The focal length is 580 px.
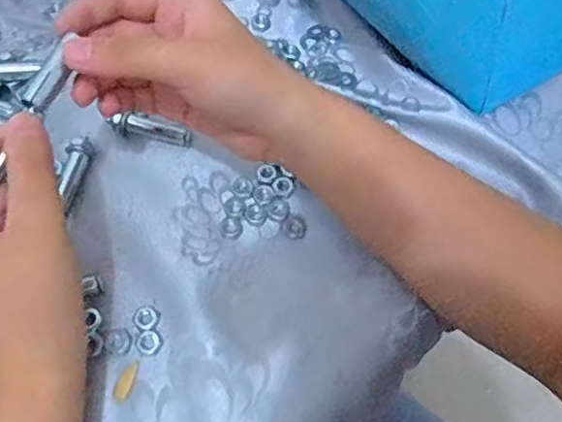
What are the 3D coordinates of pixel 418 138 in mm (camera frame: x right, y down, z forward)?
(94, -50, 393)

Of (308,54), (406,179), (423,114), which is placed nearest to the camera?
(406,179)

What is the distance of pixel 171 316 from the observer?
330 millimetres

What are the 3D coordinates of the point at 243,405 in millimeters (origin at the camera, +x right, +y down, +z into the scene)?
(-20, 104, 310)

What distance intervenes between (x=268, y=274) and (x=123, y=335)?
8.9 cm

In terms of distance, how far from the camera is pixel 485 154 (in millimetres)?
380

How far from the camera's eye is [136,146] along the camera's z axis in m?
0.38

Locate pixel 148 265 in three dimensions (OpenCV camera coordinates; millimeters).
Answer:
(-78, 32, 343)

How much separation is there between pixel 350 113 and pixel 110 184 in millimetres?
164

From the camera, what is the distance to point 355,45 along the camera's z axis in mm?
423

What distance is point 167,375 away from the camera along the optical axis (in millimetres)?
315

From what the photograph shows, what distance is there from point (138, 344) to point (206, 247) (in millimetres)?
68

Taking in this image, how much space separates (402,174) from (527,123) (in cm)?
16.3

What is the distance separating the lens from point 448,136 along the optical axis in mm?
385

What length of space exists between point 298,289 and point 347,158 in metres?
0.09

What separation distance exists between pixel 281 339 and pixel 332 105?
0.440ft

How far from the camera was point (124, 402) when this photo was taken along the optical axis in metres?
0.31

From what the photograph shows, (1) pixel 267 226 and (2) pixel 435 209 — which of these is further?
(1) pixel 267 226

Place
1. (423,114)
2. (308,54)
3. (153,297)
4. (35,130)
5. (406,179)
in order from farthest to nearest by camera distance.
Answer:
(308,54)
(423,114)
(153,297)
(406,179)
(35,130)

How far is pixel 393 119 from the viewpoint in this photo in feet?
1.29

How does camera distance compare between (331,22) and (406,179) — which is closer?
(406,179)

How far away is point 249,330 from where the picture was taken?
32.9 centimetres

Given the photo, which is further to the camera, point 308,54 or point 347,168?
point 308,54
